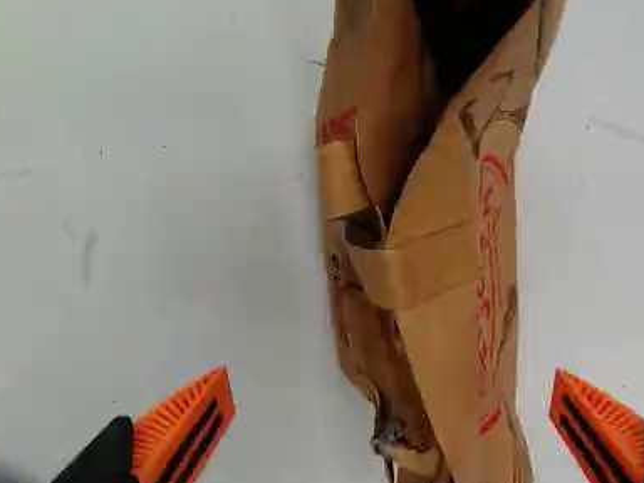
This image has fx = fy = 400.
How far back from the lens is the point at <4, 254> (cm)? Roughly 46.3cm.
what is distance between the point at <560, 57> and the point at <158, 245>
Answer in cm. They're about 45.0cm apart.
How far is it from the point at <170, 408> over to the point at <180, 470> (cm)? Approximately 2.3cm.
